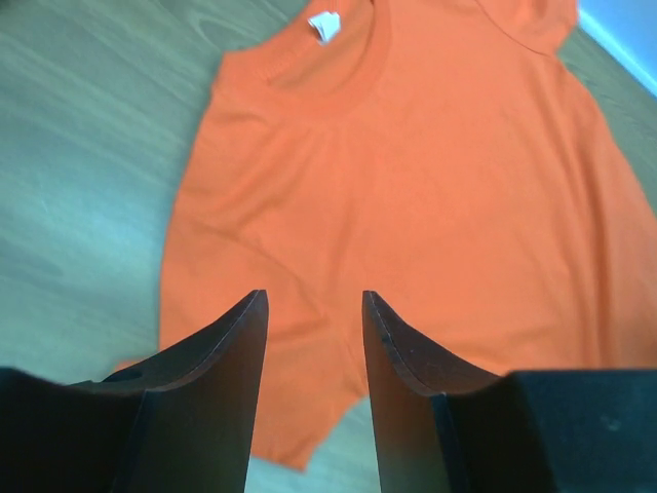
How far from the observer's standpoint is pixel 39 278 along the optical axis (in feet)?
0.82

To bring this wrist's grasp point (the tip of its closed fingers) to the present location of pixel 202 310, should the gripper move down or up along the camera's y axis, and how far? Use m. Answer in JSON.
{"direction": "down", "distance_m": 0.023}

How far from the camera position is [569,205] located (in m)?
0.45

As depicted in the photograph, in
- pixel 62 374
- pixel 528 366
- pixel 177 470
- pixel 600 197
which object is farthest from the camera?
pixel 600 197

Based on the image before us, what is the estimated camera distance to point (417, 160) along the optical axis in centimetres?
37.5

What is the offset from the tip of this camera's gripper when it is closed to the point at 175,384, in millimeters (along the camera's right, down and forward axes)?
(-19, 3, -84)

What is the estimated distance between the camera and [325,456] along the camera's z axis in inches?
12.11

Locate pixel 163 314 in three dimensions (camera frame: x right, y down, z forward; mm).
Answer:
(-115, 43, 274)

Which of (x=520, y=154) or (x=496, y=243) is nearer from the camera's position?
(x=496, y=243)

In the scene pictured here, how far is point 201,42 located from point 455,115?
0.801 ft

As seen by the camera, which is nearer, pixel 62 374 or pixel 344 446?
pixel 62 374

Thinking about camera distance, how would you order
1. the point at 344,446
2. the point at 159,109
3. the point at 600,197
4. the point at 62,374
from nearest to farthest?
the point at 62,374 → the point at 159,109 → the point at 344,446 → the point at 600,197

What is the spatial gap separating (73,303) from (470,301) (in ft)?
1.06

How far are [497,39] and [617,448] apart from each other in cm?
50.5

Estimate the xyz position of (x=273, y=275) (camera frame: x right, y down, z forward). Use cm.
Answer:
(-4.4, 1.9, 30.7)

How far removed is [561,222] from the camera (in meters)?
0.44

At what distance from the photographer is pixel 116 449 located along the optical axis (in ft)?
0.16

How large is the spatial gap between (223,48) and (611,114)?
48.1 centimetres

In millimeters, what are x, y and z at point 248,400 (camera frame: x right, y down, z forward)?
(-22, 40, 109)

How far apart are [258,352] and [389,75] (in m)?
0.33

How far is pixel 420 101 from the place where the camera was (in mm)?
385

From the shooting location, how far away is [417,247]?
362mm

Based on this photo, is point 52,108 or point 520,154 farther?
point 520,154

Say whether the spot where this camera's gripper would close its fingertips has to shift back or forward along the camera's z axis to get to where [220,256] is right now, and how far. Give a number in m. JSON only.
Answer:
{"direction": "forward", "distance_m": 0.144}

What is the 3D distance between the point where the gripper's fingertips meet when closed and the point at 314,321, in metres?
0.17

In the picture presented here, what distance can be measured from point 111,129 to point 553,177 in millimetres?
436

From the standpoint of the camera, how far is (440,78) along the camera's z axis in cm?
39.9
